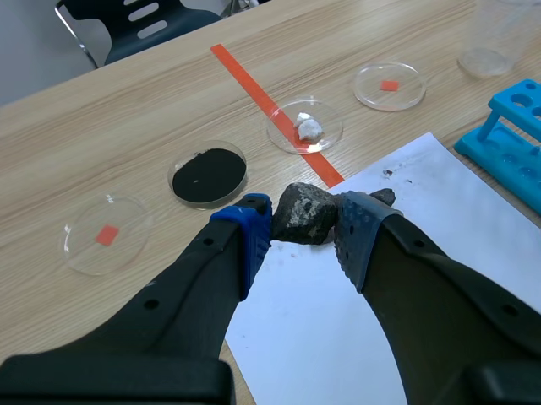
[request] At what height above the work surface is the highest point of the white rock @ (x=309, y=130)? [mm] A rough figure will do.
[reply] Around 15 mm.
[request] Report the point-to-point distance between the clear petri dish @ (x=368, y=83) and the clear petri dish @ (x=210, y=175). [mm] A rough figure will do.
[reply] Around 242 mm.
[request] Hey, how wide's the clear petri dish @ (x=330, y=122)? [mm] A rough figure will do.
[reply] Around 91 mm.
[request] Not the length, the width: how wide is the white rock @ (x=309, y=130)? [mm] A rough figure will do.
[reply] Around 28 mm.
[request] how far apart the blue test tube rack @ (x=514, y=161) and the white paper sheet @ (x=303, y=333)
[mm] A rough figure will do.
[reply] Around 271 mm.
